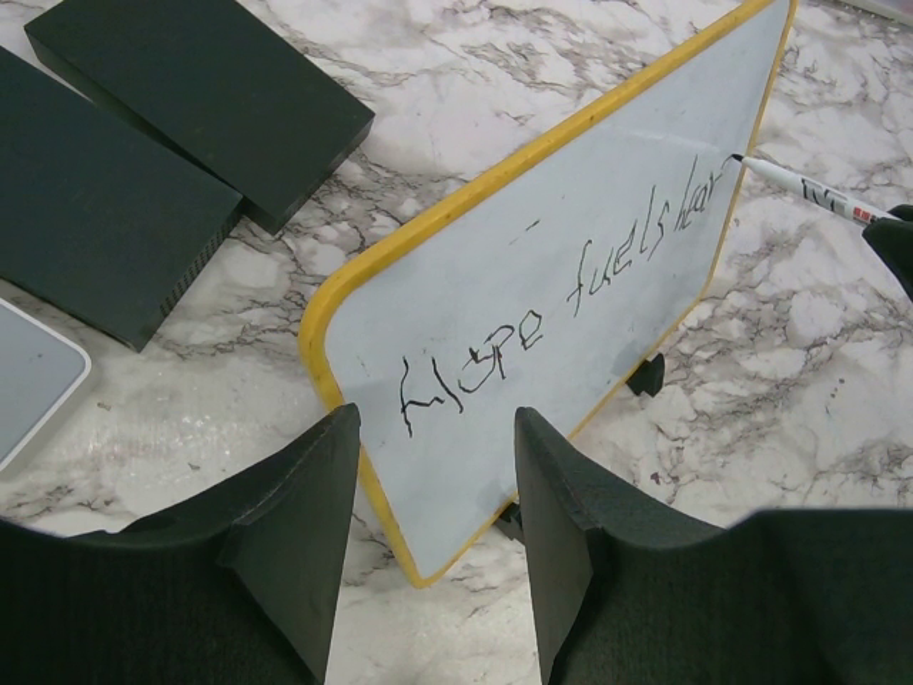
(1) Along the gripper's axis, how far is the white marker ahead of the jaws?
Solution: 6.3 inches
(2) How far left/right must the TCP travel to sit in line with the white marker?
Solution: 7.7 inches to the right
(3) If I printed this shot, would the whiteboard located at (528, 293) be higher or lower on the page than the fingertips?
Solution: higher
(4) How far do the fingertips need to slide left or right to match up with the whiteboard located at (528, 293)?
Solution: 1.3 inches to the right
